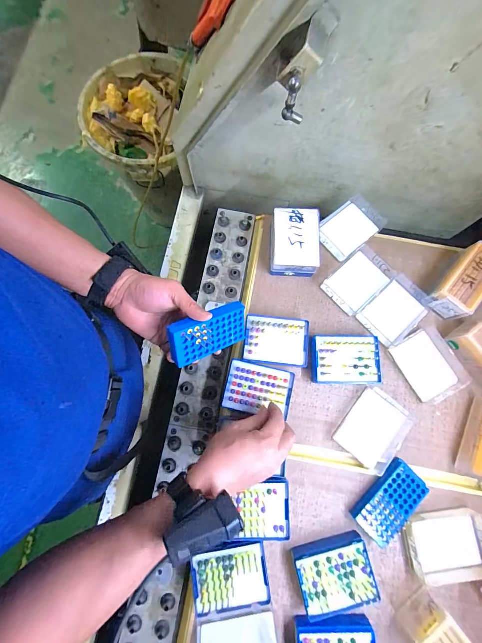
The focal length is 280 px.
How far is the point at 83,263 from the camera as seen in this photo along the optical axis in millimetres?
349

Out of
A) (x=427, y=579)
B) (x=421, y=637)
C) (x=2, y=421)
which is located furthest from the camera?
(x=427, y=579)

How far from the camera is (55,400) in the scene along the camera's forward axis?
0.779 feet

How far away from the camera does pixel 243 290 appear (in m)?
0.52

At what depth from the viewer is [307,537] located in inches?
16.74

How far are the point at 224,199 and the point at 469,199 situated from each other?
491mm

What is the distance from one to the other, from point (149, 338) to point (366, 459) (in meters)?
0.40

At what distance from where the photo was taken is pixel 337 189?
22.24 inches

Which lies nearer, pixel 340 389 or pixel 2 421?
pixel 2 421

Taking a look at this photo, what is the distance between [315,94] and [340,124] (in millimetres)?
61

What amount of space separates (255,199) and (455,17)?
399 millimetres

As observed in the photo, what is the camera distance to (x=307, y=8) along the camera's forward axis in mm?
301

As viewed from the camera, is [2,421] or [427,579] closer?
[2,421]

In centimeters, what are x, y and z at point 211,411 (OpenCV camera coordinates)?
(-5.0, 15.2, 47.5)

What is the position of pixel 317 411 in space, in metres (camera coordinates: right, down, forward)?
(0.128, 0.151, 0.467)

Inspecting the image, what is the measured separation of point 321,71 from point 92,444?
1.798 ft

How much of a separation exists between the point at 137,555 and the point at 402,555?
40.0 cm

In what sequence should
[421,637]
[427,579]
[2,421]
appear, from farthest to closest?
[427,579], [421,637], [2,421]

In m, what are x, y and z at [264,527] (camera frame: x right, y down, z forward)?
(0.034, 0.296, 0.403)

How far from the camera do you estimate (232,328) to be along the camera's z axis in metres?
0.40

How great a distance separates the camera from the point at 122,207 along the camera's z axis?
174.1cm

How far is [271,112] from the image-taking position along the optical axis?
429mm
